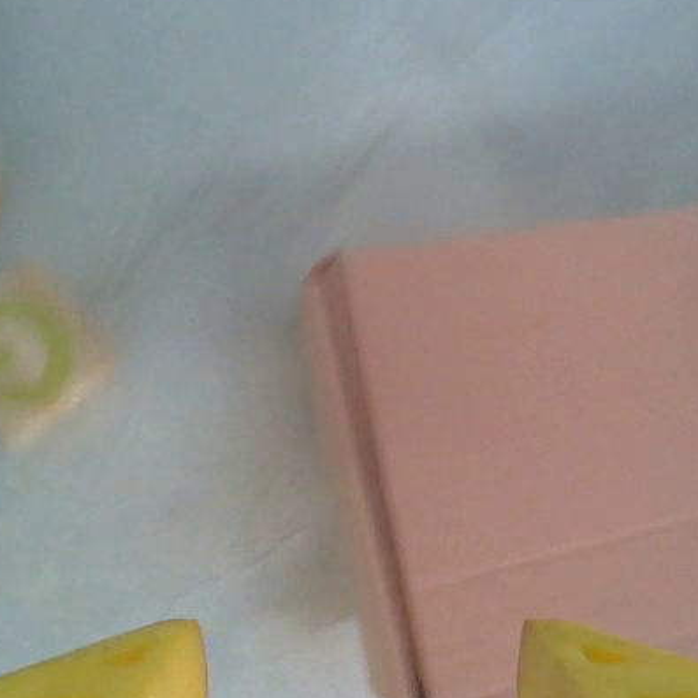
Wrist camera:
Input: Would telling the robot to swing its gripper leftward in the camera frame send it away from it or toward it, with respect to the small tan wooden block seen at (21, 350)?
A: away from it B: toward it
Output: B
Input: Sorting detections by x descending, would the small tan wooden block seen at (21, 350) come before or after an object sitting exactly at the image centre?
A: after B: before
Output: A
